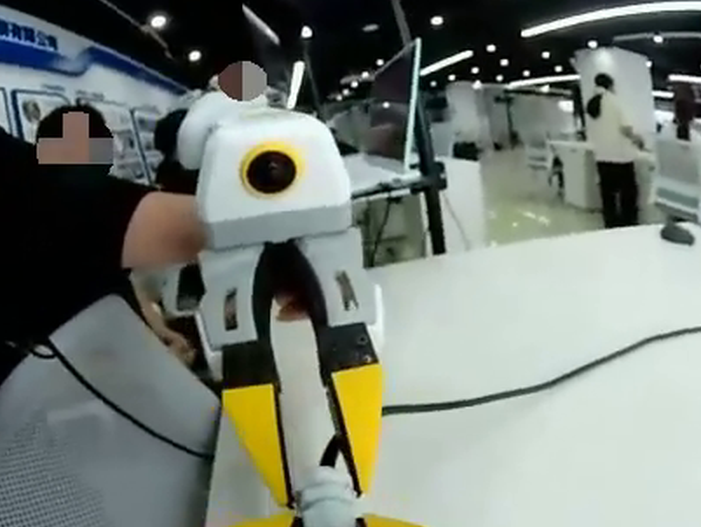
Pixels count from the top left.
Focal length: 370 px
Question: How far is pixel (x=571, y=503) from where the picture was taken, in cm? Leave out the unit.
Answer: 18.1

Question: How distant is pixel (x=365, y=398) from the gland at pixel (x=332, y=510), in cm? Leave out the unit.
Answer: 6.5

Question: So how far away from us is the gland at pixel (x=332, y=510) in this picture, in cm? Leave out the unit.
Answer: 9.7

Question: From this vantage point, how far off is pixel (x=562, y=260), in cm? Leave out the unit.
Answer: 57.0

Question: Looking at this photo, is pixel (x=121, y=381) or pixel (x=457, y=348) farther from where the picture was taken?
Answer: pixel (x=457, y=348)

